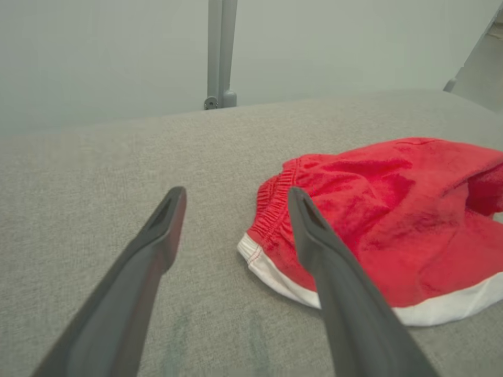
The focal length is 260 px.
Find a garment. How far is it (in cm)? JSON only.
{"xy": [409, 194], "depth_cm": 19.0}
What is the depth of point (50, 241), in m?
0.201
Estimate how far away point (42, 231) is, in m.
0.207
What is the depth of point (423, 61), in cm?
87.0
